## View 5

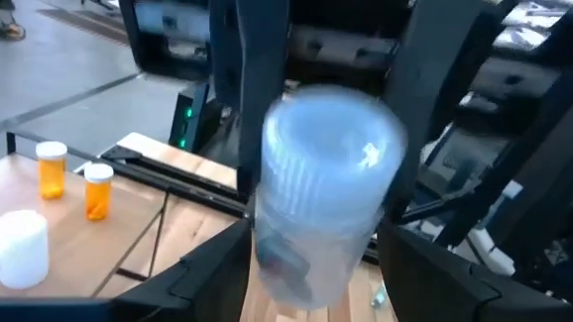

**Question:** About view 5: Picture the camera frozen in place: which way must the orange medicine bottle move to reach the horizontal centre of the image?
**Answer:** Right.

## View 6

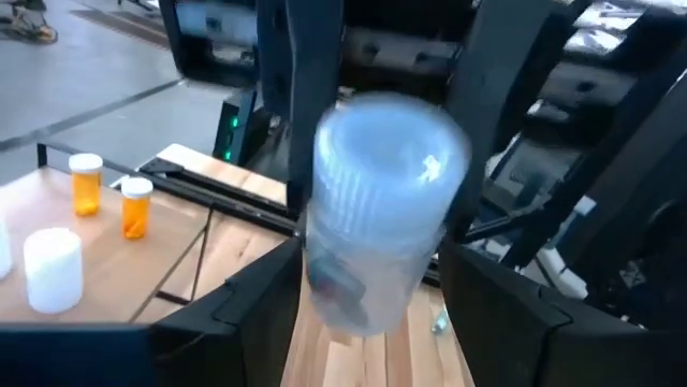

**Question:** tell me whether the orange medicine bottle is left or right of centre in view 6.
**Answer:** Left.

